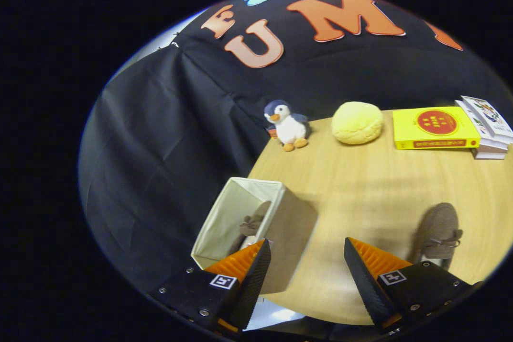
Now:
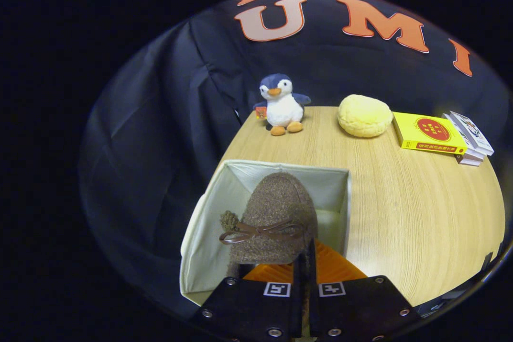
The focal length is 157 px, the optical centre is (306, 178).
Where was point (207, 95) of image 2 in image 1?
[238, 119]
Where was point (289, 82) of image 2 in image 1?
[284, 106]
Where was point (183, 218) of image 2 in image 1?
hidden
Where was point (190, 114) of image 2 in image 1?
[227, 137]
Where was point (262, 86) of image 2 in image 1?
[265, 114]
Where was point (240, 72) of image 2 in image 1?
[260, 97]
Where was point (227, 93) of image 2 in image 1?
[256, 115]
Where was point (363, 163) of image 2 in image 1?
[351, 171]
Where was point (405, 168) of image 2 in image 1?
[395, 172]
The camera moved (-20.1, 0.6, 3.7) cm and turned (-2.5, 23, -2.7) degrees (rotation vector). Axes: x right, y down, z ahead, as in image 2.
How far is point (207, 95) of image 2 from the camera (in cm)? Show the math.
In image 1: (238, 119)
Lens distortion: too large to triangulate
Estimated depth ≈ 58.3 cm
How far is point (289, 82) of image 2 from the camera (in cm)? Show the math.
In image 1: (284, 106)
Lens distortion: too large to triangulate
Estimated depth ≈ 38.2 cm
